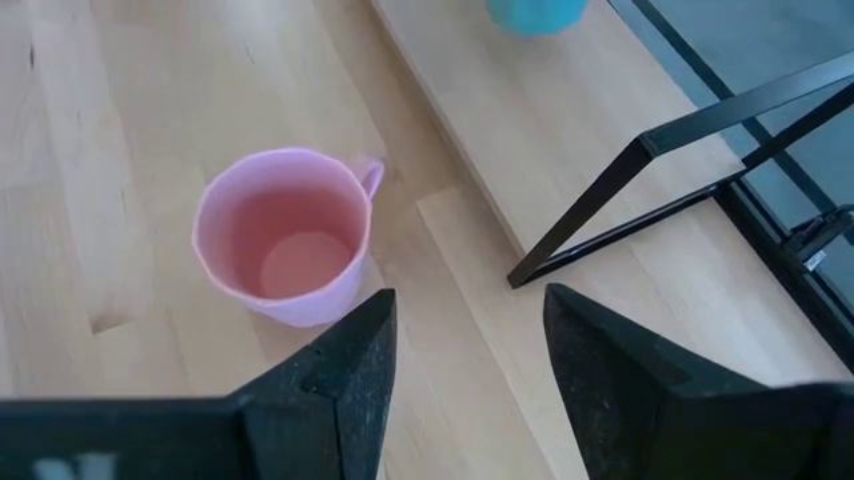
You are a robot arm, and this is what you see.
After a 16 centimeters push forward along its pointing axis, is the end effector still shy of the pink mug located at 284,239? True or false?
True.

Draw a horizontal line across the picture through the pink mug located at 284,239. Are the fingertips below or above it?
Below.

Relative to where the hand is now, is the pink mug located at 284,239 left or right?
left

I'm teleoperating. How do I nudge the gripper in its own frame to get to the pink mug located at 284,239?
11.5 centimeters to the left / 5.3 centimeters down / 19.8 centimeters forward.

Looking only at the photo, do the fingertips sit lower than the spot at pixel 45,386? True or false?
False.

